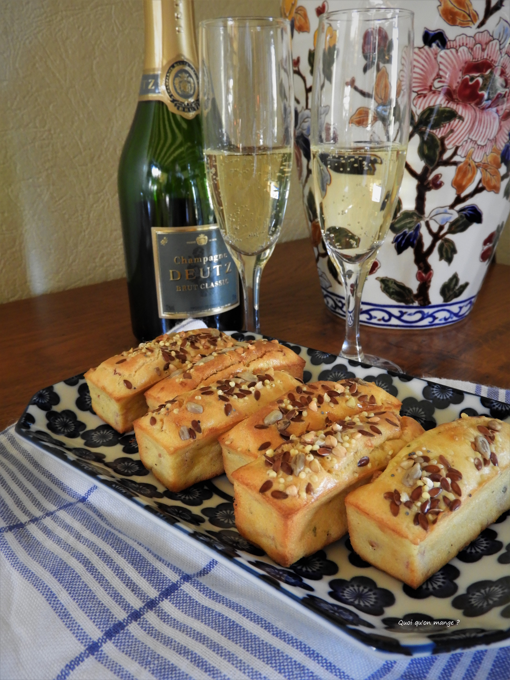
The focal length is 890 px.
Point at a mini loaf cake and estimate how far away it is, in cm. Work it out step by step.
Location: (312, 484)
Endpoints: (244, 536), (406, 417)
Apparent size = √((406 - 244)² + (536 - 417)²) = 201 px
True size ≈ 8.7 cm
Distance from the camera = focal length · true size / apparent size = 890 · 8.7 / 201 = 38.5 cm
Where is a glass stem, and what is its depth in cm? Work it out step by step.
Location: (353, 307)
Endpoints: (352, 359), (353, 262)
Apparent size = √((353 - 352)² + (359 - 262)²) = 97 px
True size ≈ 5.6 cm
Distance from the camera = focal length · true size / apparent size = 890 · 5.6 / 97 = 51.4 cm
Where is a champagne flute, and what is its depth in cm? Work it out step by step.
Location: (360, 143)
Endpoints: (351, 358), (365, 10)
Apparent size = √((365 - 351)² + (358 - 10)²) = 348 px
True size ≈ 18.3 cm
Distance from the camera = focal length · true size / apparent size = 890 · 18.3 / 348 = 46.8 cm
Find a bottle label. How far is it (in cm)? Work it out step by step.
Location: (193, 272)
Endpoints: (175, 227), (210, 314)
Apparent size = √((210 - 175)² + (314 - 227)²) = 94 px
True size ≈ 5.9 cm
Distance from the camera = focal length · true size / apparent size = 890 · 5.9 / 94 = 55.9 cm
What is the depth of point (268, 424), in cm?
41.8
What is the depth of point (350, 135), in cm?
46.3
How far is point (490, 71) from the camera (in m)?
0.51
